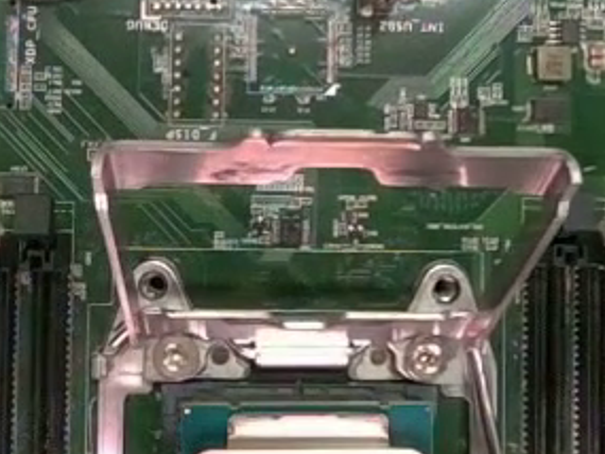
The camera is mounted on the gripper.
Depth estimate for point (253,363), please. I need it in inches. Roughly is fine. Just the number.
6
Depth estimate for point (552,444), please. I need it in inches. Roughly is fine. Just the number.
7
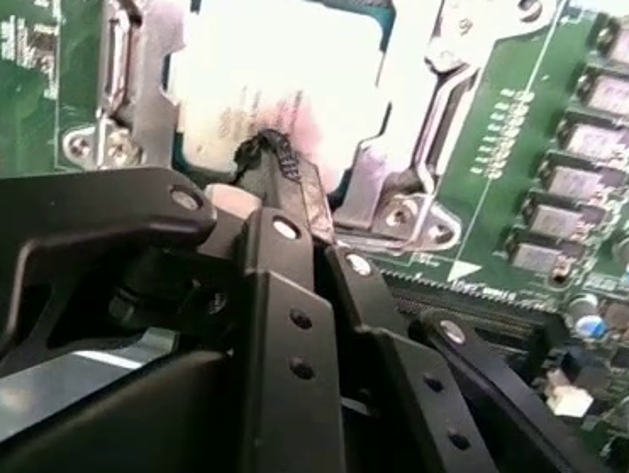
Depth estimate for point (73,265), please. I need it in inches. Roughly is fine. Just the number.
4
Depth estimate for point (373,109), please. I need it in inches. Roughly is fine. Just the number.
6
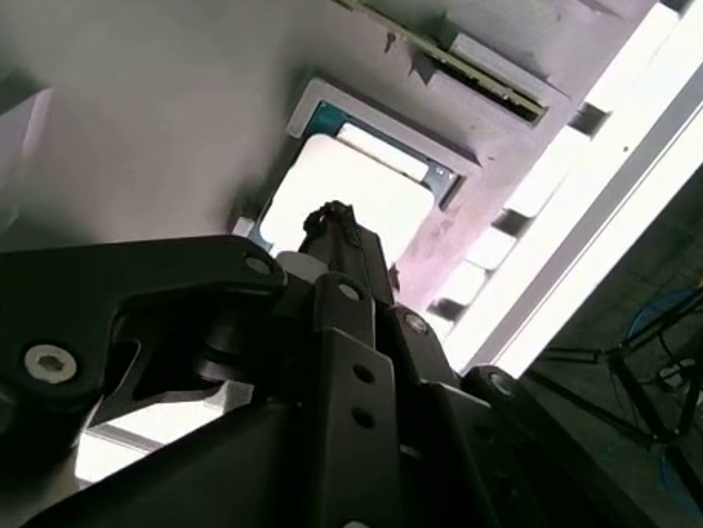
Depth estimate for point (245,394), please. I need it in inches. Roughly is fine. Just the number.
5
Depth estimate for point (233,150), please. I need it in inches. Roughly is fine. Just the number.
7
